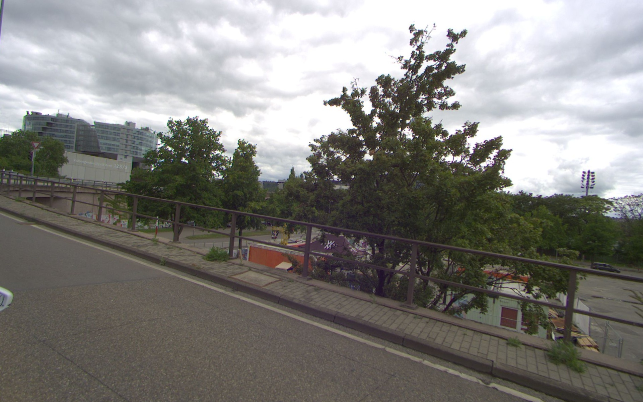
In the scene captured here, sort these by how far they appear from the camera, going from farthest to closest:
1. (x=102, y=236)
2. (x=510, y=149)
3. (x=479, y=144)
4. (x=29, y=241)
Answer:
(x=102, y=236) > (x=29, y=241) > (x=479, y=144) > (x=510, y=149)

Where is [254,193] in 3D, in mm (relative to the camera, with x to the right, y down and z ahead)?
(-7737, -1767, 37427)

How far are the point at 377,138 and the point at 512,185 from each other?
3449mm

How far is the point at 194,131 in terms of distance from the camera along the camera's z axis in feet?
99.4

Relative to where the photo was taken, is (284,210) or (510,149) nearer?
(510,149)

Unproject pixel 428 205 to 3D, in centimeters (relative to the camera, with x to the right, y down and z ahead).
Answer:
(185, -8, 577)

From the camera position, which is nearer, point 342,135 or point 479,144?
point 479,144

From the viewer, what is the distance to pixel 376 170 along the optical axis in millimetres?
5669

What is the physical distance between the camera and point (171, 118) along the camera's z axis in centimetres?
3149

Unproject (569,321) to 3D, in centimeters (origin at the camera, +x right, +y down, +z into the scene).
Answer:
(1745, 763, 2343)

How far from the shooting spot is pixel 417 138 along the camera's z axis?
234 inches

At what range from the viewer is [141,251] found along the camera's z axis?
732 cm

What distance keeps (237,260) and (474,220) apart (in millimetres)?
24276

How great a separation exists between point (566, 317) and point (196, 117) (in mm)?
35818

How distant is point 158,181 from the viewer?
28.6 m

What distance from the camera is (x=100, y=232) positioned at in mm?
9158

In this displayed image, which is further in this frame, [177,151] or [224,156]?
[224,156]

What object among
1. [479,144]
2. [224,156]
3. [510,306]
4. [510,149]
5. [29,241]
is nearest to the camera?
[510,149]

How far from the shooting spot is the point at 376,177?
6.51m

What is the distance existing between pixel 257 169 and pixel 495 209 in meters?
35.1

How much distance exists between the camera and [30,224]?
998cm

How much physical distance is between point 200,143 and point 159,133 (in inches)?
176

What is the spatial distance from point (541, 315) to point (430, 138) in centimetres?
1609
